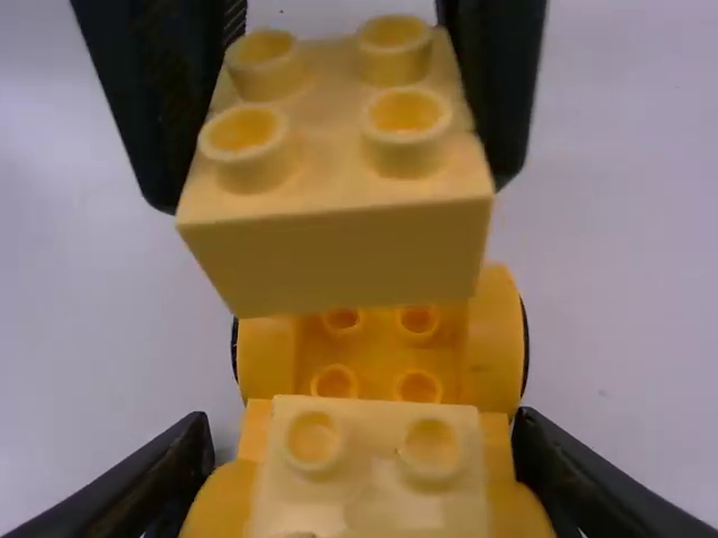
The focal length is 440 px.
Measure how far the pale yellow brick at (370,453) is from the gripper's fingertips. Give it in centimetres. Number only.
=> 3.6
